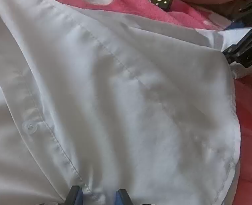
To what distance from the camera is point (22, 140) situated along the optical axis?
161 millimetres

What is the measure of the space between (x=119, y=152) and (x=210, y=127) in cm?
8.5

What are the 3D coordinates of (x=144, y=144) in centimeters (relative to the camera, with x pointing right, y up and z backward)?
(1.4, -3.0, -17.8)

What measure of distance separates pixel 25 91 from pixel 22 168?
0.202 ft

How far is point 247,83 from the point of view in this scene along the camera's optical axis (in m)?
0.30

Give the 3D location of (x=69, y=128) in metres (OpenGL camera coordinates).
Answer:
(-0.039, -0.017, -0.169)

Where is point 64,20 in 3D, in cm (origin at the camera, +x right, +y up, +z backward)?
(-5.3, 7.6, -21.7)

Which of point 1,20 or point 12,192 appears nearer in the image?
point 12,192

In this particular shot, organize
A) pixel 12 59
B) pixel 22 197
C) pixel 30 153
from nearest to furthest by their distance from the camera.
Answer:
1. pixel 22 197
2. pixel 30 153
3. pixel 12 59

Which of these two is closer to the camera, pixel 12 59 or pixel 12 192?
pixel 12 192

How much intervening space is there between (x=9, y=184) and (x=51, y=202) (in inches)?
2.04

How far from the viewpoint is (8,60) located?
0.20 meters

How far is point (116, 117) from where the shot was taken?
0.18 m

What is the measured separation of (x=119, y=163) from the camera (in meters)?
0.17

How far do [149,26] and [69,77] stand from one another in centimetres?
13.3

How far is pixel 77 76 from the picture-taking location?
0.19 metres

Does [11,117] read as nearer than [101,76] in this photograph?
Yes

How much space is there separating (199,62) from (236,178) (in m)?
0.12

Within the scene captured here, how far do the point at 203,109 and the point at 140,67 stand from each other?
66 mm

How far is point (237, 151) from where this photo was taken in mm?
196

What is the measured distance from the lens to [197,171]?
17.3cm

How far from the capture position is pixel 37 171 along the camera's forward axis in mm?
150

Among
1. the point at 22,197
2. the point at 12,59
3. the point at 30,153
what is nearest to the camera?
the point at 22,197
